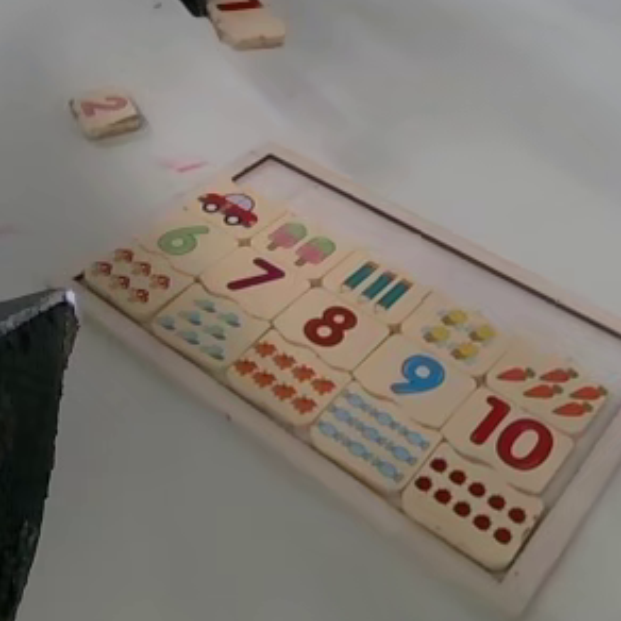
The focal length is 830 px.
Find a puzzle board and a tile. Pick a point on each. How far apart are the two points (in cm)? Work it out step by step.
Puzzle board: at (471, 417), depth ~ 26.5 cm
Tile: at (458, 500), depth ~ 24.2 cm
Offset across the image ~ 2.2 cm
Depth offset = 26.5 - 24.2 = 2.3 cm
Total distance = sqrt(offset across the image**2 + depth offset**2) = sqrt(2.2**2 + 2.3**2) = 3.2 cm
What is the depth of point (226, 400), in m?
0.269
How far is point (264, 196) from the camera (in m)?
0.350
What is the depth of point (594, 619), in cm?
21.8
